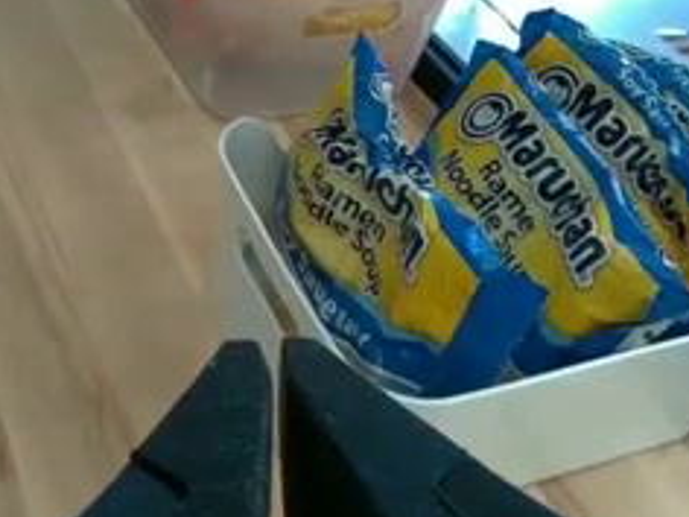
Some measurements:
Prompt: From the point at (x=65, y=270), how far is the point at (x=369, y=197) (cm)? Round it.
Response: Close to 14cm.

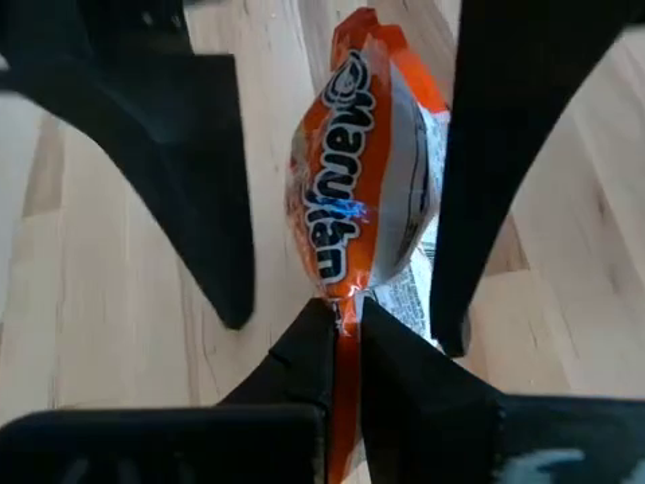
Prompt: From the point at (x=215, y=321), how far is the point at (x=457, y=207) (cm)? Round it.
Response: Close to 18cm.

